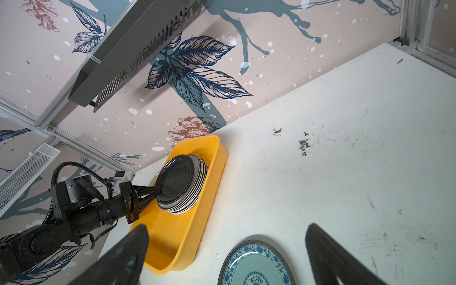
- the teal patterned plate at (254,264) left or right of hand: Right
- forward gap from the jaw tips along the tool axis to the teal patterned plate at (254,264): 4.4 inches
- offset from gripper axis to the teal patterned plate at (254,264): Right: 2.1 inches and down: 9.9 inches
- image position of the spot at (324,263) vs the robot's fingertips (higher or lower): Lower
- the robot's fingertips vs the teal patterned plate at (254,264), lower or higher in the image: Higher
